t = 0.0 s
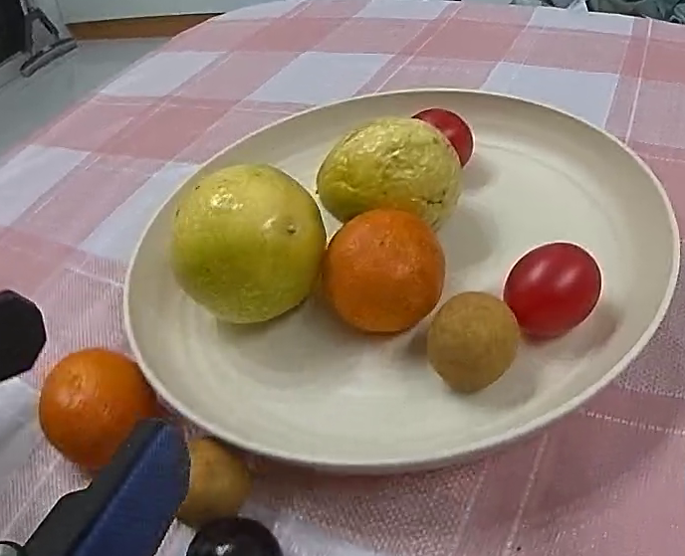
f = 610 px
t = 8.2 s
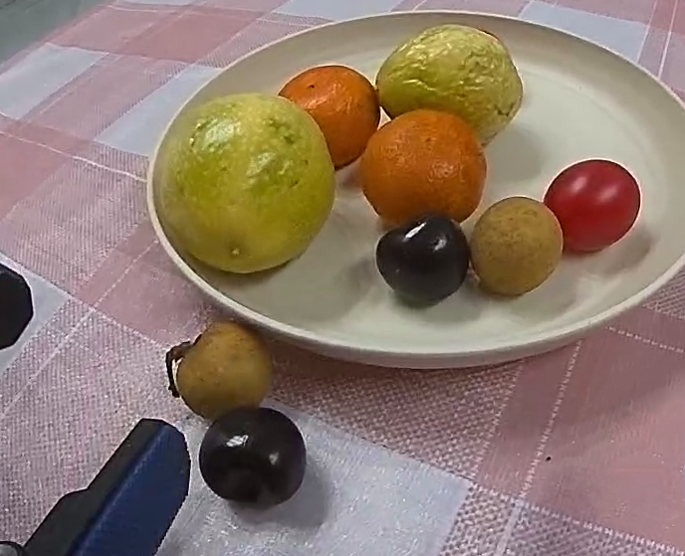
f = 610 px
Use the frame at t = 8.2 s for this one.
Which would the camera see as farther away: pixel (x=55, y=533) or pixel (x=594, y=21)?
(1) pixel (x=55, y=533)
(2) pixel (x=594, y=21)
(2)

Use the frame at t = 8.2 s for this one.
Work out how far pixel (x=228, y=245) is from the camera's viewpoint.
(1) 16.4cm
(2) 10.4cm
(1)

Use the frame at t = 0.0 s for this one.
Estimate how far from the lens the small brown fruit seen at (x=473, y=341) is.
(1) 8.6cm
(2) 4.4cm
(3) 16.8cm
(3)

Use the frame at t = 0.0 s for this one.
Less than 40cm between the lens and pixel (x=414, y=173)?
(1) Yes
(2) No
(1)

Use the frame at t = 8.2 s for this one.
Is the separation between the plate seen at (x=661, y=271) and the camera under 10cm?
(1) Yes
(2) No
(2)

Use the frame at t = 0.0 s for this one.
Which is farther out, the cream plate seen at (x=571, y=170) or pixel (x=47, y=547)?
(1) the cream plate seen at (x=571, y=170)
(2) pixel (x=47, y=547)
(1)

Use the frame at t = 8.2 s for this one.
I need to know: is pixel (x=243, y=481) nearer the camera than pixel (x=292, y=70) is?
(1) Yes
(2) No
(1)

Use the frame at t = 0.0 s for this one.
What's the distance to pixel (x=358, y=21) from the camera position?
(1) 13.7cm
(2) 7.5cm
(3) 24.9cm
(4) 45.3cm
(4)

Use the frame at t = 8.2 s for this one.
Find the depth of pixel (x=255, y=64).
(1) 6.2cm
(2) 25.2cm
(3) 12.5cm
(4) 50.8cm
(2)

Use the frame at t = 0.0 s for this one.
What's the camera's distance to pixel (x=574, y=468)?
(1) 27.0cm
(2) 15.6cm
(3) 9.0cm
(2)

